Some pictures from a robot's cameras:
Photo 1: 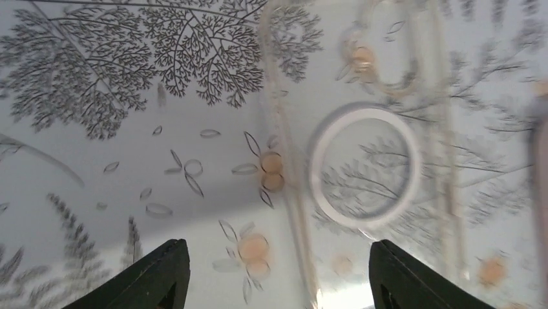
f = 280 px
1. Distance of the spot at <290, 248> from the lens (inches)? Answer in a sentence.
It's roughly 4.8 inches from the lens.
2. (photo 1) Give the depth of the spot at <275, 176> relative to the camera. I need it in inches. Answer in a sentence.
The depth is 4.6 inches.
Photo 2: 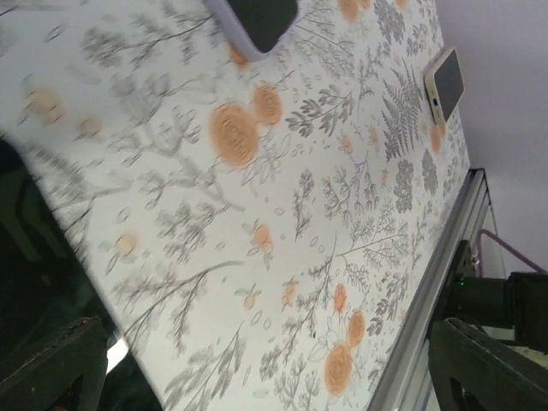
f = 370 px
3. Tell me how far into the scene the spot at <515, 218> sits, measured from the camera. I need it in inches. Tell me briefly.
About 28.7 inches.
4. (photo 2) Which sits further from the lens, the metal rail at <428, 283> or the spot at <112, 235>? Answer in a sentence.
The more distant is the metal rail at <428, 283>.
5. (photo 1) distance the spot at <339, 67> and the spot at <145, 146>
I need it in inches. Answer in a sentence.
It's about 3.4 inches.
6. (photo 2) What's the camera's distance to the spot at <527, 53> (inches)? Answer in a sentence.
Its depth is about 22.9 inches.
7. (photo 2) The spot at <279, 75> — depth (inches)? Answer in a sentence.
I'd estimate 10.4 inches.
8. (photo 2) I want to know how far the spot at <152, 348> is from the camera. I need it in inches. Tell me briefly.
7.0 inches, roughly.
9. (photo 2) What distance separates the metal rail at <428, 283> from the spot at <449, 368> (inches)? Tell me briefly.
Around 16.0 inches.
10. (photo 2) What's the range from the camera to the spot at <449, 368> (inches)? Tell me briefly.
Close to 3.4 inches.
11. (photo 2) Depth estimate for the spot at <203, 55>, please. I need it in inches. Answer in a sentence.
It's about 8.4 inches away.
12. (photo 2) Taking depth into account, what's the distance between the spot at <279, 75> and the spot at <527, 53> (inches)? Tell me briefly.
20.7 inches or so.
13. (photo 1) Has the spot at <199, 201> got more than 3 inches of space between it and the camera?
yes
